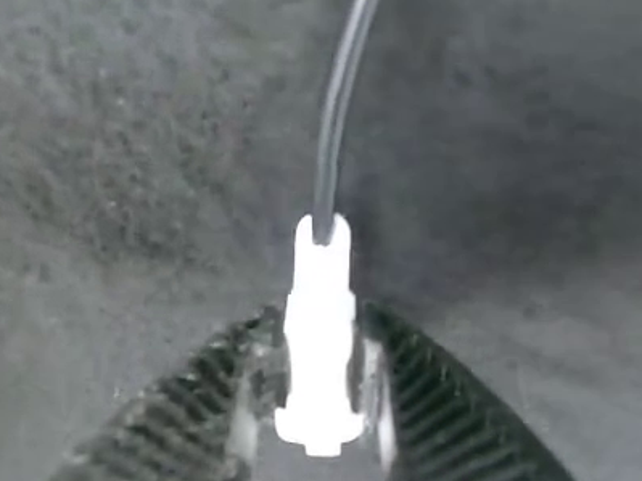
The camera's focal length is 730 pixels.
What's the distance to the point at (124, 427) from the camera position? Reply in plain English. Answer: Roughly 100 millimeters.
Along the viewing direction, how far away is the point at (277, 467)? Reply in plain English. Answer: 188 millimeters, roughly.
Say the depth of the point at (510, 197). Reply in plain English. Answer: The point at (510, 197) sits about 118 millimeters away.
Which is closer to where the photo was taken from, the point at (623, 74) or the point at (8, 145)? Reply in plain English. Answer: Should be the point at (623, 74).
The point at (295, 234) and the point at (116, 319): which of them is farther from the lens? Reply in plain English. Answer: The point at (116, 319) is further away.
